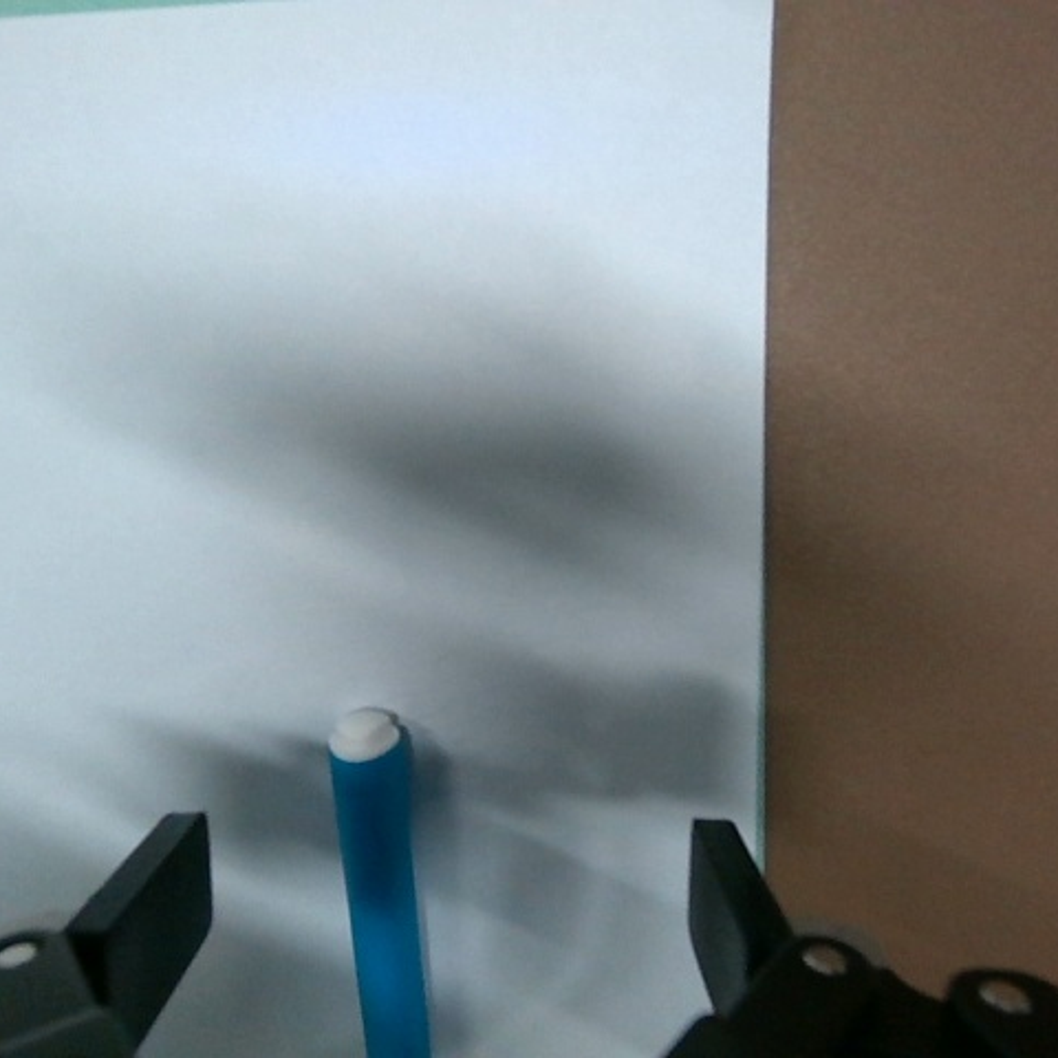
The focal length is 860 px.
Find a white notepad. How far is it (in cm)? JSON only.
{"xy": [285, 362], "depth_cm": 17.3}
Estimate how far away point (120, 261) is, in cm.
17.0
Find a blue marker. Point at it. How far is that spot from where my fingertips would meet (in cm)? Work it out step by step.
Where the fingertips would meet: pixel (458, 843), depth ≈ 16.4 cm
Blue marker: pixel (369, 748), depth ≈ 18.2 cm
Ahead = object depth - fingertip depth = 18.2 - 16.4 = 1.8 cm
Right of the fingertips ≈ -2.0 cm
Down from the fingertips ≈ -1.4 cm
Total distance = √(ahead² + right² + down²) = √(1.8² + (-2.0)² + (-1.4)²) = 3.0 cm
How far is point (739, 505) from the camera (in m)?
0.177
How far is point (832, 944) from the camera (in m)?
0.107
